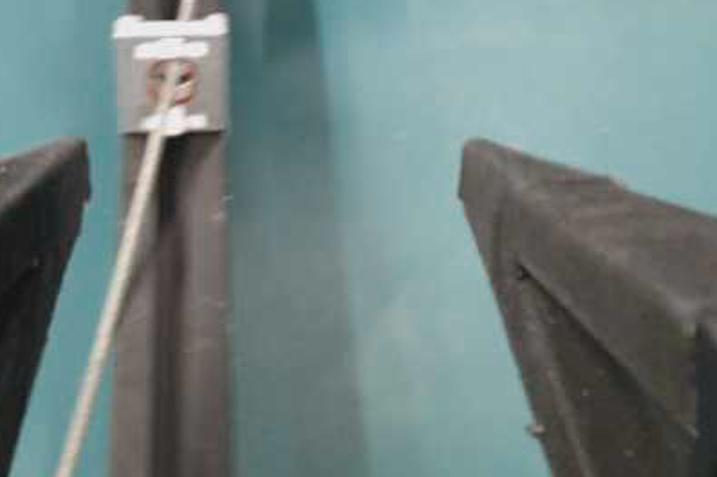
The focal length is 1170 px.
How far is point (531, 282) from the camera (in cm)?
13.3
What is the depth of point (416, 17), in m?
0.303
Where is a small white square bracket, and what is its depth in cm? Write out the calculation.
Location: (147, 44)
Opposite edges: (116, 77), (226, 73)
Apparent size = √((226 − 116)² + (77 − 73)²) = 110 px
Real size ≈ 2.0 cm
Distance = focal length × real size / apparent size = 1170 × 2.0 / 110 = 21.3 cm
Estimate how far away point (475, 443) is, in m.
0.227
